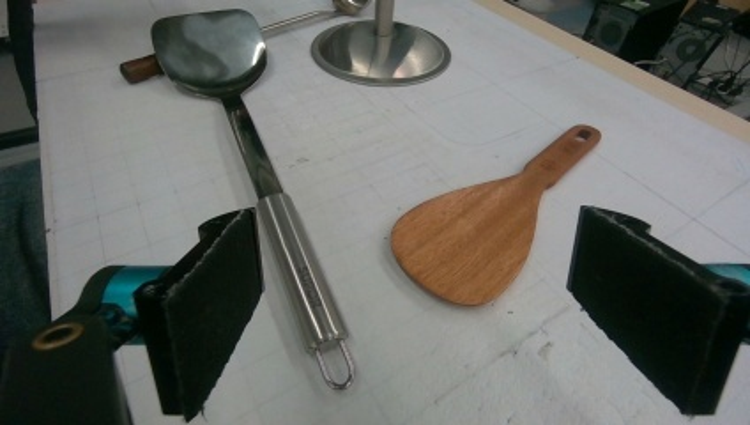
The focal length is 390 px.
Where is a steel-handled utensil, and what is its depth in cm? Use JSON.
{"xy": [214, 66], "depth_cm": 34.0}
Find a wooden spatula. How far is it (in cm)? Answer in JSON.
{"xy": [462, 238], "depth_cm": 23.4}
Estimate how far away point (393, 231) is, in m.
0.232
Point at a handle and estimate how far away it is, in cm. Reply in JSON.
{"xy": [561, 154], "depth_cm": 29.0}
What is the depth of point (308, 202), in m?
0.257
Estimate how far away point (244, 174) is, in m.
0.273
